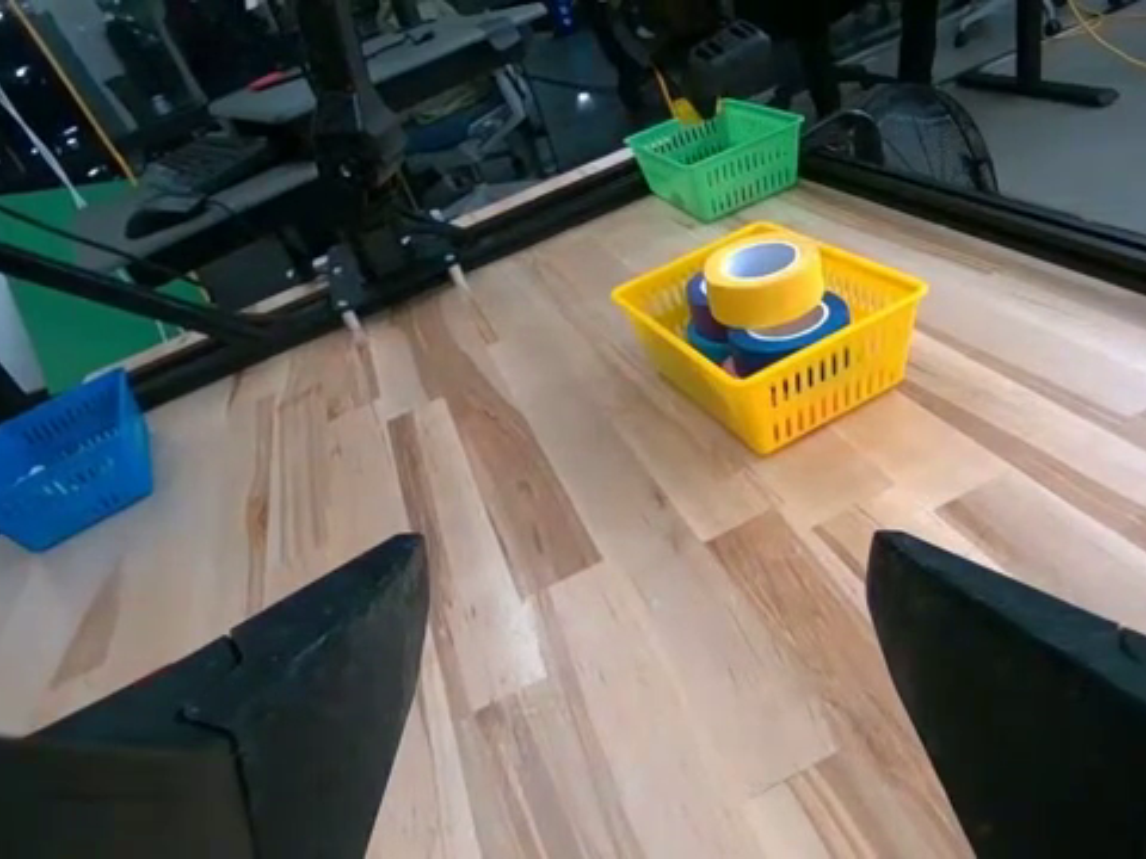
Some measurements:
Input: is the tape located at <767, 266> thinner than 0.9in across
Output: No
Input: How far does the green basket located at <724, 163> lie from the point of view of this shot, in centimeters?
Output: 63.8cm
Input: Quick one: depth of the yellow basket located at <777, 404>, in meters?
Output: 0.372m
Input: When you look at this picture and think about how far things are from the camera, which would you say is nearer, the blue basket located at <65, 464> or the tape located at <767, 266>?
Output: The tape
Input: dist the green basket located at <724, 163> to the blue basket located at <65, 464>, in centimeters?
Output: 54.7cm
